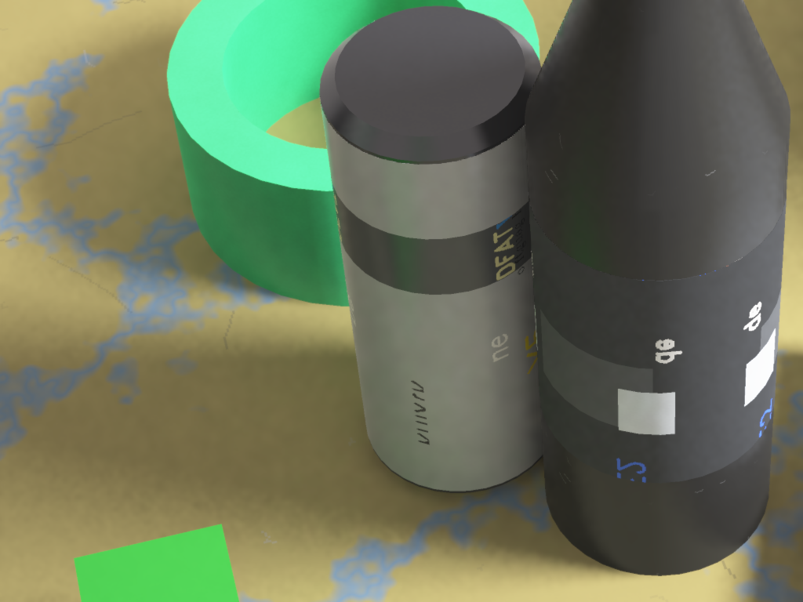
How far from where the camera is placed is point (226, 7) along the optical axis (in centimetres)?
72.4

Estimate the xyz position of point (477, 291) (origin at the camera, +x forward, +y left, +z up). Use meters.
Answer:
(0.594, -0.019, 0.002)

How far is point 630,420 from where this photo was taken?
23.15 inches

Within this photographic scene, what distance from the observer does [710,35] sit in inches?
20.28

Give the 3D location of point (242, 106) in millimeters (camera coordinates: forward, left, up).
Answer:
(736, 48, 59)

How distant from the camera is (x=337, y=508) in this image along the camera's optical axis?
657 mm

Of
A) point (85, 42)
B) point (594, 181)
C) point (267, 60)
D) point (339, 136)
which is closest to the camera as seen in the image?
point (594, 181)

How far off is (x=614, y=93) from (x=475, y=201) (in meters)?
0.06

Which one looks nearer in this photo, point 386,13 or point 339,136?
point 339,136

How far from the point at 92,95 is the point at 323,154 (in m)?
0.12

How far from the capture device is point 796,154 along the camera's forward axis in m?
0.73

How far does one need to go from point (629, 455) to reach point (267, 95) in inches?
8.10

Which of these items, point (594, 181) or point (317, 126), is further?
point (317, 126)

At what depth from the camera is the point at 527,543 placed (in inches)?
25.37

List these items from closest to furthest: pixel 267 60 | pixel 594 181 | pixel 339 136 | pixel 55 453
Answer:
pixel 594 181 < pixel 339 136 < pixel 55 453 < pixel 267 60

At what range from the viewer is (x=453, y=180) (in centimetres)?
56.4

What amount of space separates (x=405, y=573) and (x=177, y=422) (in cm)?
8.4

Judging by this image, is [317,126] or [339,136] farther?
[317,126]

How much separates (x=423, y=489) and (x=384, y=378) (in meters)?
0.04

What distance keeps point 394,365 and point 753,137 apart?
0.13m

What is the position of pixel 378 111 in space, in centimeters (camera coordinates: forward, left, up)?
(56.5, 0.5, 4.4)

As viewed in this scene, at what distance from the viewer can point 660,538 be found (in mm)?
622

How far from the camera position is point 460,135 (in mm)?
558
